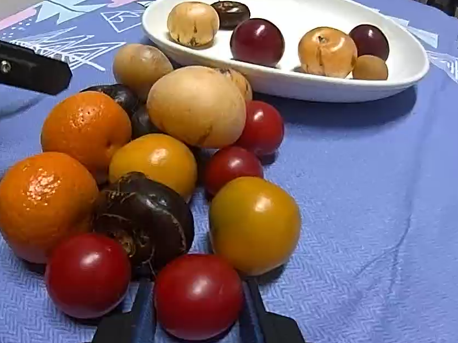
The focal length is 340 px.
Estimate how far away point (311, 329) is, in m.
0.12
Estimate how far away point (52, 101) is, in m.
0.23
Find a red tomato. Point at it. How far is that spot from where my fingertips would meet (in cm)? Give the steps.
Where the fingertips would meet: at (198, 299), depth ≈ 12.9 cm
Red tomato: at (199, 296), depth ≈ 10.3 cm
Forward = object depth - fingertip depth = 10.3 - 12.9 = -2.6 cm
Right of the fingertips ≈ 0.0 cm
Down from the fingertips ≈ -0.9 cm
Straight-line distance = √(forward² + right² + down²) = √((-2.6)² + 0.0² + (-0.9)²) = 2.8 cm
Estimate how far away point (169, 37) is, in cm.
26.9
